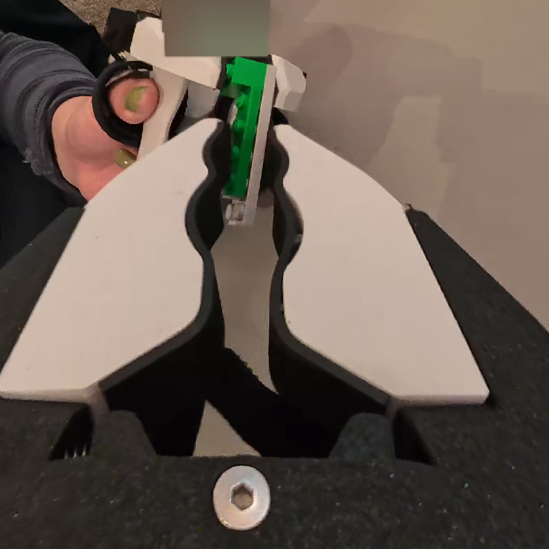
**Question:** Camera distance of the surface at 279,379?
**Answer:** It's 8.3 centimeters away.

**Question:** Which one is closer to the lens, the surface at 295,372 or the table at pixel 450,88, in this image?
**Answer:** The surface at 295,372, I think.

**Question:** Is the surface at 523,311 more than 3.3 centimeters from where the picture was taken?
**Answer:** yes

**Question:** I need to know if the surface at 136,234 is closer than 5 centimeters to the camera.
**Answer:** no

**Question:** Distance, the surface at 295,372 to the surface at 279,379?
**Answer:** Estimated: 0.6 centimeters.

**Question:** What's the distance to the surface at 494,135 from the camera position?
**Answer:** I'd estimate 23.6 centimeters.

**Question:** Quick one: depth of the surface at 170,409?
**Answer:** I'd say 7.9 centimeters.

